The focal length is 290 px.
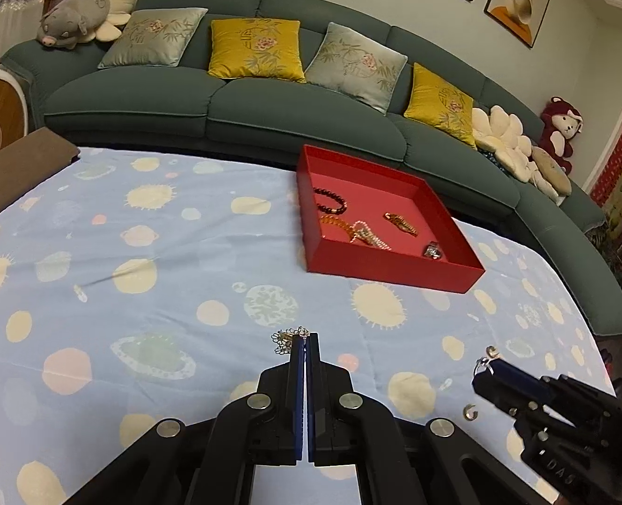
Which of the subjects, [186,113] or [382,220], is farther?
[186,113]

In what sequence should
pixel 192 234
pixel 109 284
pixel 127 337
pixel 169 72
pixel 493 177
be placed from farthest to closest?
pixel 493 177
pixel 169 72
pixel 192 234
pixel 109 284
pixel 127 337

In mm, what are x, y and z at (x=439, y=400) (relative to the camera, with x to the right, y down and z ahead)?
(125, 140, 233)

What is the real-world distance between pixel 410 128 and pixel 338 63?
446 millimetres

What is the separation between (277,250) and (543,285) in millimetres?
586

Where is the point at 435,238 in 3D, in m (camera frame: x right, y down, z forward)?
(0.206, -0.025, 0.453)

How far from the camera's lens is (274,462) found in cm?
6.3

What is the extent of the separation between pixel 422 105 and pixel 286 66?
665mm

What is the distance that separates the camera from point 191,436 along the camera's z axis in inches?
2.51

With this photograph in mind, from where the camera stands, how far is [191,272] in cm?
26.3

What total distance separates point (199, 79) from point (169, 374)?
1054 mm

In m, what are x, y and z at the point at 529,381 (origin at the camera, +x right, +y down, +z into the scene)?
(0.152, 0.085, 0.142)

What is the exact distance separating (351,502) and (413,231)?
383 mm

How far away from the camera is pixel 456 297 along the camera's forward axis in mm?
358

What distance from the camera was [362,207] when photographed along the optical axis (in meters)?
0.450

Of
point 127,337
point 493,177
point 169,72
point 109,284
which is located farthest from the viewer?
point 493,177

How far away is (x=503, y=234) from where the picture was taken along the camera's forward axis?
4.066 feet

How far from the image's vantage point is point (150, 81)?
0.781 metres

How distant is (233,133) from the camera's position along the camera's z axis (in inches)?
34.10

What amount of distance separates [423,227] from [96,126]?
1.057m

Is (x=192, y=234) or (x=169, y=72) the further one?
(x=169, y=72)

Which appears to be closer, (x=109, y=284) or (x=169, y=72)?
(x=109, y=284)

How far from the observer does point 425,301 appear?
33.1 cm
